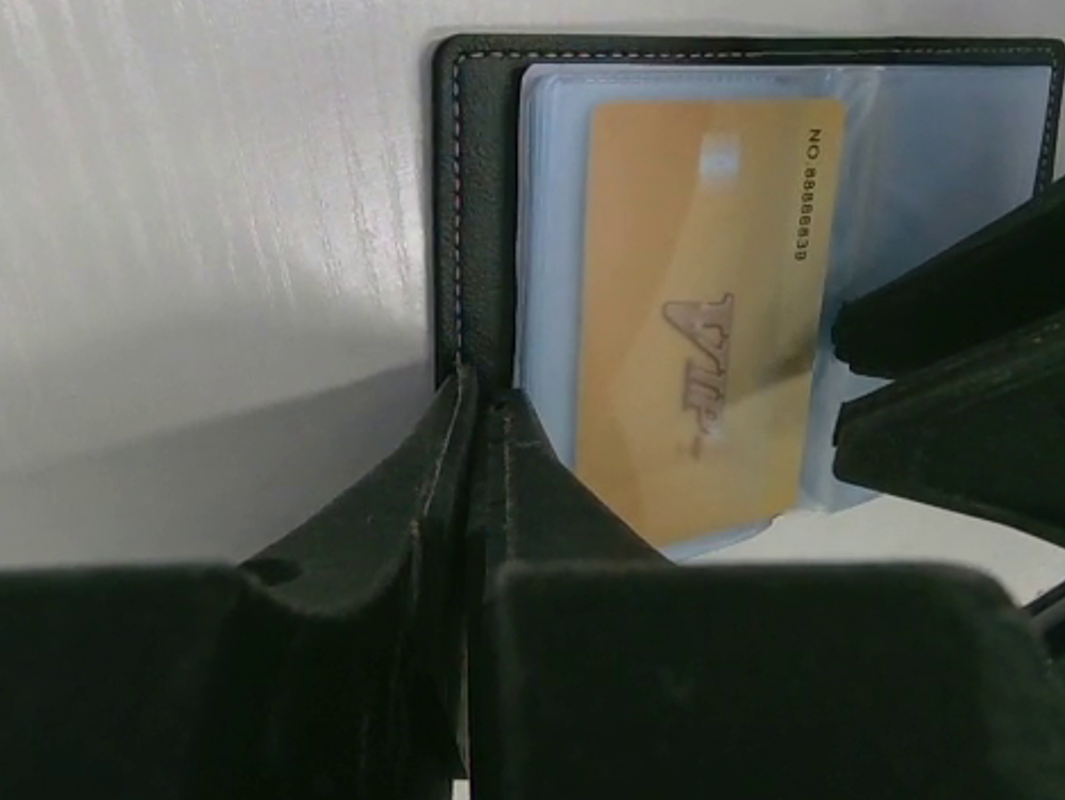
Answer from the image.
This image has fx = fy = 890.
Input: Work out how far the sleeved tan-gold card seen at [711, 194] is from the camera's viewpoint. Roughly is fine. Say it as you would aloud.
Output: Sixteen centimetres.
